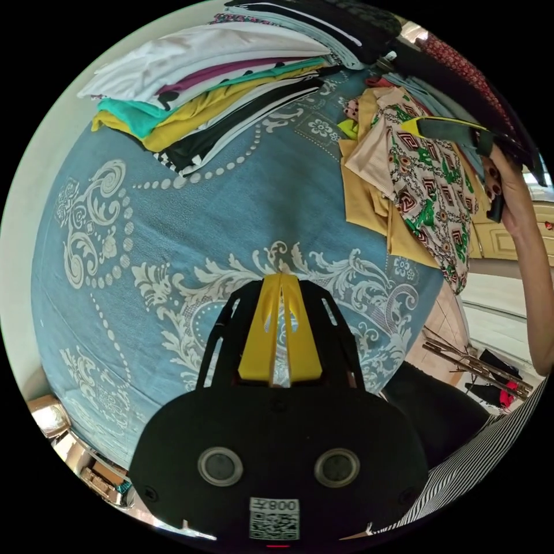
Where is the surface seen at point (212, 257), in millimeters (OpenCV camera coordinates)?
(-78, -29, 179)

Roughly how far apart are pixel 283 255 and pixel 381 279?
0.16 m

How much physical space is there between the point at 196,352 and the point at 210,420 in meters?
0.18

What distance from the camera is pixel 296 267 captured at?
0.20 meters

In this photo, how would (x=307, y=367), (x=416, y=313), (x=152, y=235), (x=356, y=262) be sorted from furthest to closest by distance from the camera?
(x=416, y=313)
(x=356, y=262)
(x=152, y=235)
(x=307, y=367)

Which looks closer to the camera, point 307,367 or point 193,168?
point 307,367

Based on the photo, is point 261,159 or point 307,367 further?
point 261,159

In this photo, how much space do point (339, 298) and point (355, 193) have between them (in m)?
0.15

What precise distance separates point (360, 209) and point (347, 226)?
0.03 meters

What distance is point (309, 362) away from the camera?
6.5 centimetres

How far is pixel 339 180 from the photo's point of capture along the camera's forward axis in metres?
0.19

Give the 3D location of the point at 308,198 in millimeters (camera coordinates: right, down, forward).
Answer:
(37, -105, 186)

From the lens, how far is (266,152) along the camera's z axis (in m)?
0.17

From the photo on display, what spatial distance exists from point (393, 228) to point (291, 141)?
0.18 meters

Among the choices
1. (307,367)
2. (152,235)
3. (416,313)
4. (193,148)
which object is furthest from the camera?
(416,313)

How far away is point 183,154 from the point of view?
0.13m

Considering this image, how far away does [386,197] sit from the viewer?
0.578 feet

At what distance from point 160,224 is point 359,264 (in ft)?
0.88

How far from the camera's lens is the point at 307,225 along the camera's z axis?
191 mm

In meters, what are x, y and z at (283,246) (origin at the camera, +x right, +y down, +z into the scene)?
(0.006, -0.043, 0.190)

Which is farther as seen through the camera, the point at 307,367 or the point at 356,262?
the point at 356,262

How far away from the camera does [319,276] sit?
20.2 centimetres

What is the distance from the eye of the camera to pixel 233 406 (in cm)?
4.5
